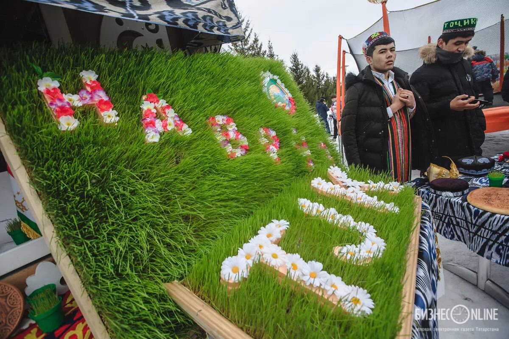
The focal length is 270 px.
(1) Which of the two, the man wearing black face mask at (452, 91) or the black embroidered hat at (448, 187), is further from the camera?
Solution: man wearing black face mask
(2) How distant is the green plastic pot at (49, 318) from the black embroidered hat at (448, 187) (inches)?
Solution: 62.7
